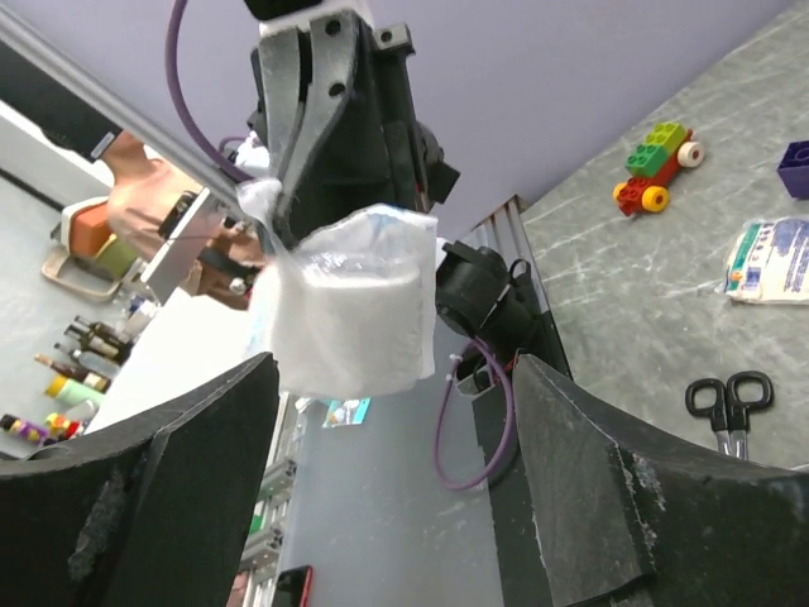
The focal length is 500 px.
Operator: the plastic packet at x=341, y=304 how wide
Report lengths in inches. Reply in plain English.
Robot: Roughly 2.7 inches.
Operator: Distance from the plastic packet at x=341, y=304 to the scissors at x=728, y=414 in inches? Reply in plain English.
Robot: ~13.7 inches
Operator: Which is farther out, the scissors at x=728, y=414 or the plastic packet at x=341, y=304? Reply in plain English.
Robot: the scissors
